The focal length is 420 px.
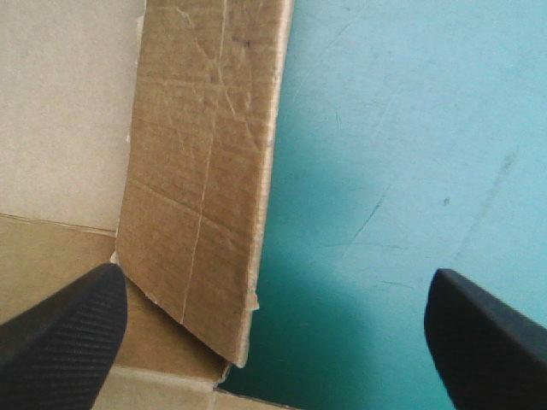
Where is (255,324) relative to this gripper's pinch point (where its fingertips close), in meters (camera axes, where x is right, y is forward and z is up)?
(-0.012, 0.132, -0.051)

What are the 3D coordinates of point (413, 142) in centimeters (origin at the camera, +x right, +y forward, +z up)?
(7.9, 23.7, 2.4)

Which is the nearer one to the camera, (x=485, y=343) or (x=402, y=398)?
(x=485, y=343)

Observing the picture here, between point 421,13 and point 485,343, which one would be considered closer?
point 485,343

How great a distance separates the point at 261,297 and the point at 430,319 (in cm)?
14.5

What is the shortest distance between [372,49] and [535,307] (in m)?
0.18

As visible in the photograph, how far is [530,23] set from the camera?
225mm

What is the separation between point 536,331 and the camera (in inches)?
3.40

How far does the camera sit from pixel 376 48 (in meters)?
0.23

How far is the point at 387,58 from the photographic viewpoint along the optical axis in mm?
231

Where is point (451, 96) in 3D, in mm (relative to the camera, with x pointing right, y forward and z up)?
(98, 232, 49)

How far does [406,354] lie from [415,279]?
4.6cm

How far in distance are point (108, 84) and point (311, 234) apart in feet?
0.46

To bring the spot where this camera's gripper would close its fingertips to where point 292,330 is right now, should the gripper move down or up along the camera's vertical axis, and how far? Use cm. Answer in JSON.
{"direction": "down", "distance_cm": 5.5}

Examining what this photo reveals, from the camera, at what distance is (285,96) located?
237mm

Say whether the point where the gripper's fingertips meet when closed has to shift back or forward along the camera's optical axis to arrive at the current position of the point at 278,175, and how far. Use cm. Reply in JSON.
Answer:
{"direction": "forward", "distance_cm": 12.0}

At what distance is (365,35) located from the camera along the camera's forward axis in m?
0.23

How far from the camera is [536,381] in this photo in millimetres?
75

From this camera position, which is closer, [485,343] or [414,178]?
[485,343]

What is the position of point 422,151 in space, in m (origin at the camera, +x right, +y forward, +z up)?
(0.084, 0.237, 0.019)

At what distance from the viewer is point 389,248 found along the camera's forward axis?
0.25m

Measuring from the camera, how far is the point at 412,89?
0.23 m

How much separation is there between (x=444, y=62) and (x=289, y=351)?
7.38 inches

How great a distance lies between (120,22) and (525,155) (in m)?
0.23

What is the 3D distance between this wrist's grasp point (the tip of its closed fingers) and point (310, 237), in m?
0.13
